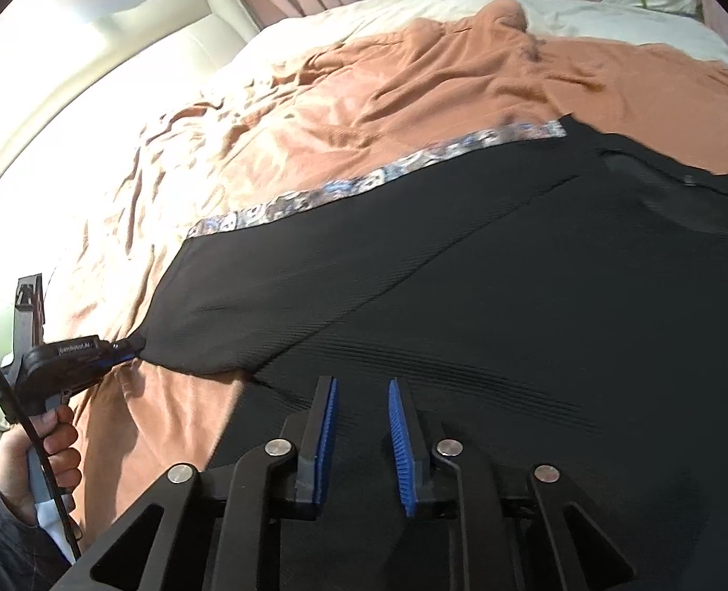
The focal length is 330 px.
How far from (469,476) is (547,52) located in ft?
1.756

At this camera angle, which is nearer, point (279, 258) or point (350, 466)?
point (350, 466)

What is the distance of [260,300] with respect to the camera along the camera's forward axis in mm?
247

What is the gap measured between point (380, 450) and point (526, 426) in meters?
0.069

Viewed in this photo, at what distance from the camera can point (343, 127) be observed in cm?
34.0

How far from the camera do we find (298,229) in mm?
283

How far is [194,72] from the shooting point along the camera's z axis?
930 mm

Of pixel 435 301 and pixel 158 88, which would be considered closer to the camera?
pixel 435 301

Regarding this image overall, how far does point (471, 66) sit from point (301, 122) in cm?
22.7

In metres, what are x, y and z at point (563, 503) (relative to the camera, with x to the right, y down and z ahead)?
(0.046, 0.047, 0.055)

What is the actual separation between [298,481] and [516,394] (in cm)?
11.3

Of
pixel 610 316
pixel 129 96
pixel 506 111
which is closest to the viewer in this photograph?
pixel 610 316

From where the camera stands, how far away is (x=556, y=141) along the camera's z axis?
211 mm

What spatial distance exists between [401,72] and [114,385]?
0.519 meters

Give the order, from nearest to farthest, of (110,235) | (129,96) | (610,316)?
(610,316) < (110,235) < (129,96)

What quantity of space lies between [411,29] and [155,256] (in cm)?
54.8

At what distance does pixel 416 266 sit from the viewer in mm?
206

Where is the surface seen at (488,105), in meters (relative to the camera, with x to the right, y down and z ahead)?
(0.120, -0.183, 0.268)

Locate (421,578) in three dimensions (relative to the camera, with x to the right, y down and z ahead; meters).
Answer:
(0.026, 0.122, 0.105)

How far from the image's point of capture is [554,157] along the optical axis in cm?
20.6

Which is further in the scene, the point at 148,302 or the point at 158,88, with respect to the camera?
the point at 158,88

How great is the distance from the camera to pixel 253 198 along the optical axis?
35.3 cm

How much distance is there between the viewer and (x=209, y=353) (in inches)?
9.21
